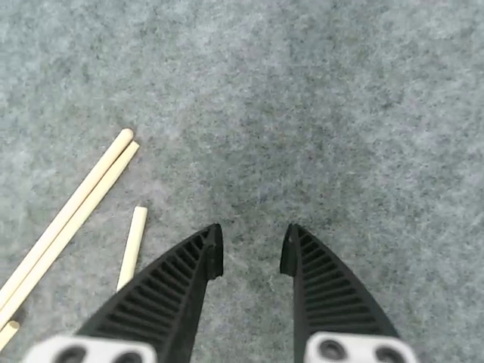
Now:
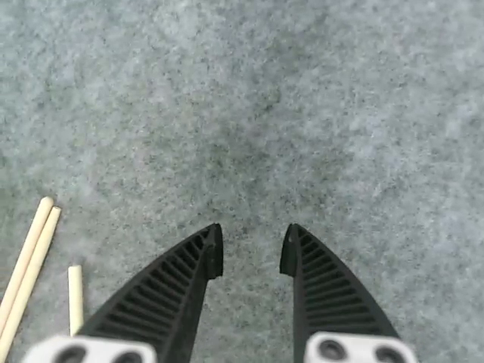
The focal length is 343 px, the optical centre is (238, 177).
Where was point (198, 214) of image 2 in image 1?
[284, 191]
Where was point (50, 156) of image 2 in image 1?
[140, 88]
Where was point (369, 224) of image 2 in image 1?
[461, 251]
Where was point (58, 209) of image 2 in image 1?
[137, 145]
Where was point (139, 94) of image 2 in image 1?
[253, 51]
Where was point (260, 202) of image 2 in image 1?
[353, 198]
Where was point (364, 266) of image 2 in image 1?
[444, 291]
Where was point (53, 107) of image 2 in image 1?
[156, 38]
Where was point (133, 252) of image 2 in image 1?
[204, 211]
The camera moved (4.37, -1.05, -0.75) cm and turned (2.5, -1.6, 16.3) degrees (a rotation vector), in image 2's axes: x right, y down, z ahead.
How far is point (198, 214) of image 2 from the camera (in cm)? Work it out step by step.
Match in image 1: (284, 191)
Lens distortion: small
Corrected for the turn = (284, 191) rotated by (-2.5, 1.6, -16.3) degrees = (298, 191)
Parallax in x = 298 - 198 = 100 px
Pixels from centre = 298 - 238 = 60 px
Depth = (focal length · move right - pixels from centre · move ahead) / parallax = (343 · 4.37 - 60 · (-0.75)) / 100 = (1498.91 - (-45)) / 100 = 1543.91 / 100 = 15.4 cm
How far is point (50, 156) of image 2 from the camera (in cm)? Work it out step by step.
Match in image 1: (140, 88)
Lens distortion: small
Corrected for the turn = (140, 88) rotated by (-2.5, 1.6, -16.3) degrees = (132, 133)
Parallax in x = 132 - 50 = 82 px
Pixels from centre = 132 - 238 = -106 px
Depth = (focal length · move right - pixels from centre · move ahead) / parallax = (343 · 4.37 - (-106) · (-0.75)) / 82 = (1498.91 - 79.5) / 82 = 1419.41 / 82 = 17.3 cm
